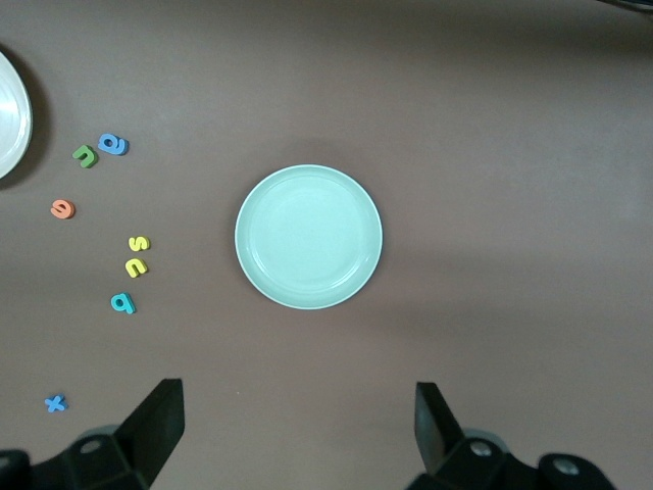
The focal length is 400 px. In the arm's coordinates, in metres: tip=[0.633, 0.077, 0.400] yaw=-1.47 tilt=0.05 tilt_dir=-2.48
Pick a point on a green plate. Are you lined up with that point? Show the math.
Green plate: at (308, 238)
Where the gripper would land: (311, 245)
Offset right in the picture ~ -0.004 m
Offset up in the picture ~ 0.010 m
Picture right, in the arm's axes = (cos(yaw), sin(yaw)) = (cos(-1.47), sin(-1.47)) = (0.101, -0.995)
Picture up, in the arm's axes = (-sin(yaw), cos(yaw)) = (0.995, 0.101)
Move = offset right * picture right + offset up * picture up = -0.004 * (0.101, -0.995) + 0.010 * (0.995, 0.101) = (0.010, 0.005) m
Goal = tip + move = (0.633, 0.077) + (0.010, 0.005) = (0.643, 0.082) m
Distance to move = sqrt(0.010**2 + 0.005**2) = 0.011 m
Lined up (within 0.02 m)? 0.011 < 0.02, so yes
